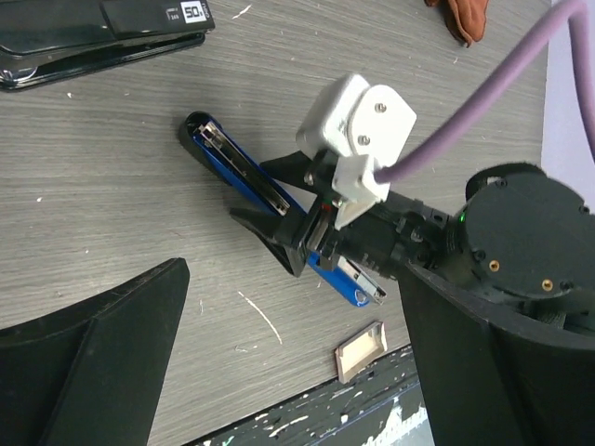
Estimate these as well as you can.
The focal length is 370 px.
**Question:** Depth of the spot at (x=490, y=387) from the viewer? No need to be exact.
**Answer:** Looks like 8 cm.

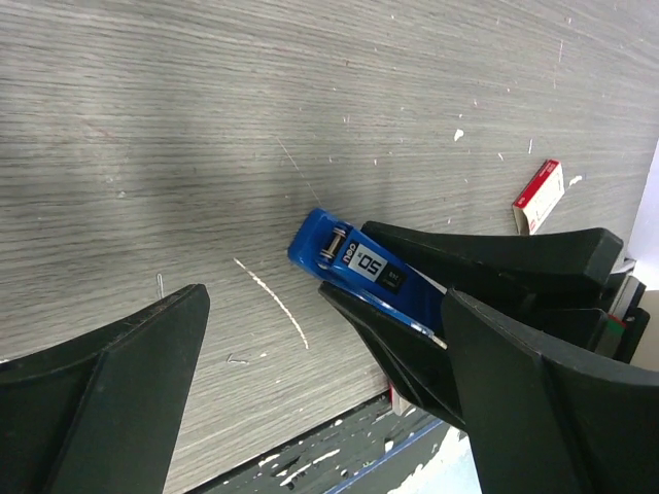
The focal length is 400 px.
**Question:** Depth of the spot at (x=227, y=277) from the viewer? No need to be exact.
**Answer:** Looks like 20 cm.

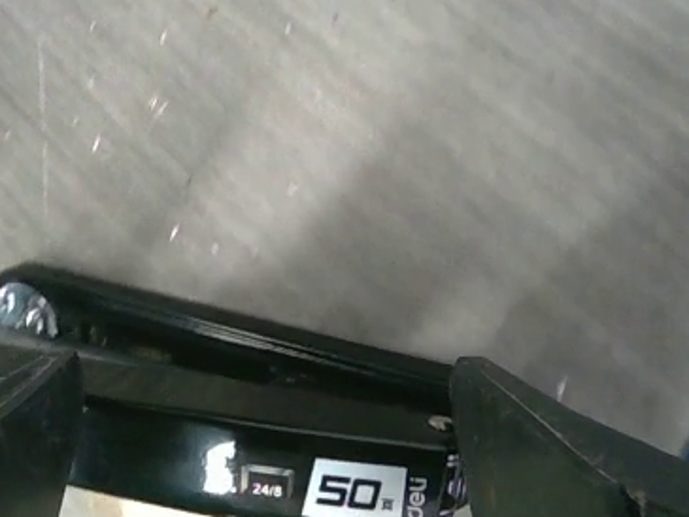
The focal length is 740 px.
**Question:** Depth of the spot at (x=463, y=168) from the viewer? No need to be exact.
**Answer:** Looks like 17 cm.

